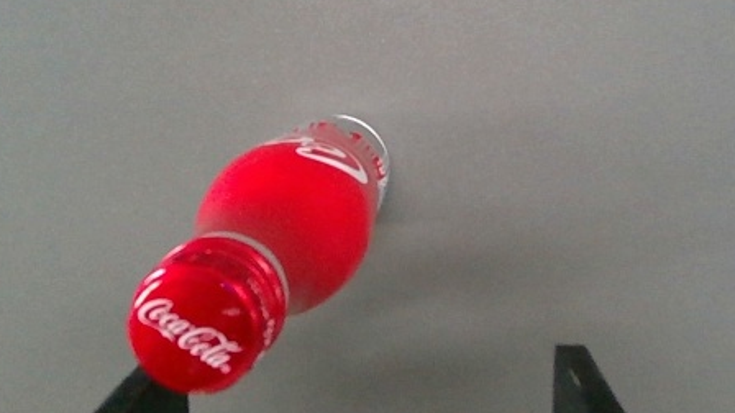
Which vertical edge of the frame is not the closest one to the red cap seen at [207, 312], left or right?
Right
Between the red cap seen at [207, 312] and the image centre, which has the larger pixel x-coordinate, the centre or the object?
The centre
